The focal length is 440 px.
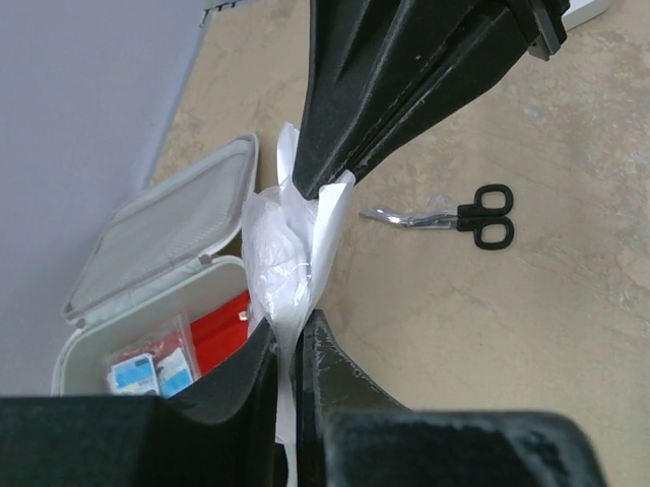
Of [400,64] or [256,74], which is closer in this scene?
[400,64]

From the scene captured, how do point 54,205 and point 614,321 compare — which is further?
point 54,205

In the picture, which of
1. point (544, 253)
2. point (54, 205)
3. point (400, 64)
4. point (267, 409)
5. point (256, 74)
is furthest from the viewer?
point (256, 74)

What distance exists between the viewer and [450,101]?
0.14 metres

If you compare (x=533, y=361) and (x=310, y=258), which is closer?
(x=310, y=258)

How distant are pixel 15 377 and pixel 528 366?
566mm

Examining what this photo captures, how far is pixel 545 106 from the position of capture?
40.7 centimetres

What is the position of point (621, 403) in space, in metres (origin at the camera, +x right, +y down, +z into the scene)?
(0.207, 0.112, 0.302)

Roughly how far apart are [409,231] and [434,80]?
0.30m

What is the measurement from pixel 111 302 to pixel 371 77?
0.40 m

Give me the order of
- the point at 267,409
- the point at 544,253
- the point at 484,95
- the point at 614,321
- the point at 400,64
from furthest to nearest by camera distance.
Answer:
the point at 484,95
the point at 544,253
the point at 614,321
the point at 400,64
the point at 267,409

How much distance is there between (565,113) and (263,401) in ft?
1.35

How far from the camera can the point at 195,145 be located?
61.5 centimetres

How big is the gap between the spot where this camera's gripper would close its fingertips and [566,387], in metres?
0.27

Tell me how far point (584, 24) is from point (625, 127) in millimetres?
123

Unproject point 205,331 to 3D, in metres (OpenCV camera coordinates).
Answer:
(-0.124, 0.091, 0.450)

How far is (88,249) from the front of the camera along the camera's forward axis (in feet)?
1.95

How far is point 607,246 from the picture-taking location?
13.46 inches

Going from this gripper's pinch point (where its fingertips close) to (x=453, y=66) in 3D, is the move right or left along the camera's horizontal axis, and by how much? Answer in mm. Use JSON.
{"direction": "right", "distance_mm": 47}

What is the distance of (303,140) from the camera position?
14.1 cm

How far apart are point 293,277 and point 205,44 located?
68.0 cm

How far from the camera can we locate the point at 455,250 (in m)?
0.39

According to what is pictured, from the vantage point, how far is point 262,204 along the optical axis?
14.4 centimetres

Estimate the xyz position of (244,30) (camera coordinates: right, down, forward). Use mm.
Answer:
(-124, -324, 664)

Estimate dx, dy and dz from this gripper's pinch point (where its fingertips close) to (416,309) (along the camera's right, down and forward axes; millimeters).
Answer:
(91, 33, 242)

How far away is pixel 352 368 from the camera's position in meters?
0.10

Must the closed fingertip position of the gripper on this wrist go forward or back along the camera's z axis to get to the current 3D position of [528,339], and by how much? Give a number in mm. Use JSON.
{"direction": "forward", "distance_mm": 194}
